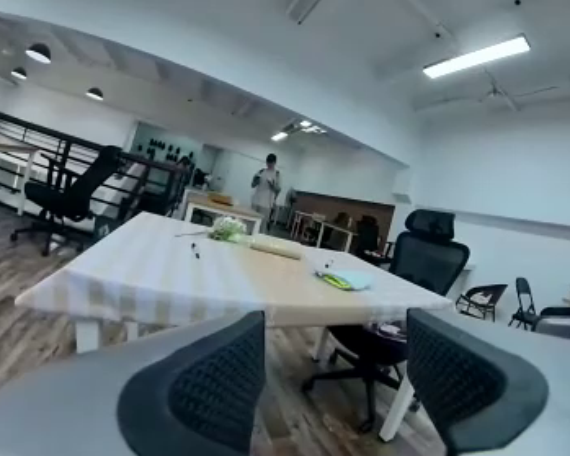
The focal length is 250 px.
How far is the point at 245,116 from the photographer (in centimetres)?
553.9

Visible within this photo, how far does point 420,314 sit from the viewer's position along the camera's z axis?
0.09 metres

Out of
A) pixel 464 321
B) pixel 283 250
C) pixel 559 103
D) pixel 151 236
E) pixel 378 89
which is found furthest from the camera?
pixel 378 89

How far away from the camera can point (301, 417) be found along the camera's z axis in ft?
3.83

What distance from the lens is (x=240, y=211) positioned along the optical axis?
291.5 centimetres

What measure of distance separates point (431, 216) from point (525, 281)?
2212 mm

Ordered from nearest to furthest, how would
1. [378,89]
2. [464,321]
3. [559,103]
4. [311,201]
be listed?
[464,321] < [559,103] < [378,89] < [311,201]

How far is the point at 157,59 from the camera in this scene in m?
2.66

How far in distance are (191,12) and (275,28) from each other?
46.30 inches

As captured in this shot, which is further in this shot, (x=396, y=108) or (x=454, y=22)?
(x=396, y=108)

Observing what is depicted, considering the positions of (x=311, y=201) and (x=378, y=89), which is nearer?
(x=378, y=89)

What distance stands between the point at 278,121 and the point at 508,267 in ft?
18.46

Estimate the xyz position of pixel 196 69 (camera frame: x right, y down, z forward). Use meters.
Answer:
(-1.199, -1.949, 2.752)

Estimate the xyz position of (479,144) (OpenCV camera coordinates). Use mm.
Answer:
(3023, -1267, 2962)

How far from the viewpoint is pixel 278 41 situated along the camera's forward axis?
2.97 metres

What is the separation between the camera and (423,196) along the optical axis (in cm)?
389.8

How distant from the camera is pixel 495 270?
2644 millimetres

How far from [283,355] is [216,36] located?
364.1 centimetres

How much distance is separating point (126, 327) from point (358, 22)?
4.15 metres

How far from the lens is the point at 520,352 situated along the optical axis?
0.04 metres

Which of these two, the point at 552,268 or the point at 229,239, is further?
the point at 552,268

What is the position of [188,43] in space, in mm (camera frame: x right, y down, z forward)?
(-1340, -2277, 2627)

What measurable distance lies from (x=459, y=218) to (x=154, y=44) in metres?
5.00
